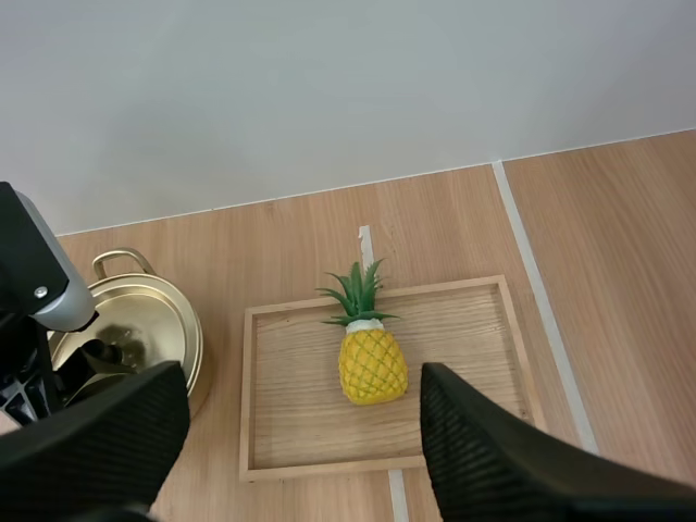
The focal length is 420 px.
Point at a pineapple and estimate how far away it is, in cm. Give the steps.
Pixel: (373, 370)
Edge pixels: (349, 276), (380, 402)
Size in pixels = √((380 − 349)² + (402 − 276)²) = 130 px
Real size ≈ 11.3 cm
Depth = focal length × real size / size in pixels = 420 × 11.3 / 130 = 36.5 cm
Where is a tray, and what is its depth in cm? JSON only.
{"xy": [302, 430], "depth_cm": 38.4}
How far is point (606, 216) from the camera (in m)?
0.436
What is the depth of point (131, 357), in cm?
36.9
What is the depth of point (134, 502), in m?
0.088
